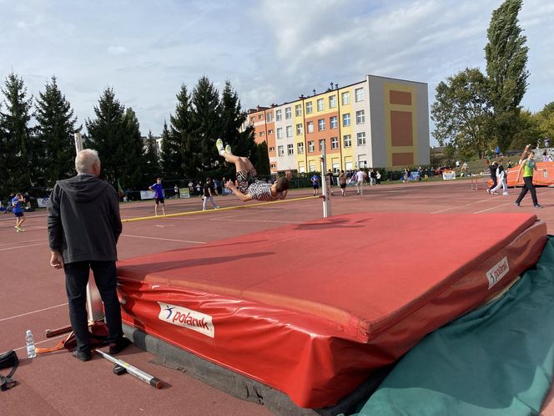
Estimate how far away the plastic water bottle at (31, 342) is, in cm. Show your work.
Edge pixels: (28, 329), (32, 358)
Actual span ≈ 26.6 cm
Apparent span = √((32 − 28)² + (358 − 329)²) = 29 px
Focal length ≈ 380 px
Distance = focal length × actual span ÷ apparent span = 380 × 26.6 ÷ 29 = 348.6 cm
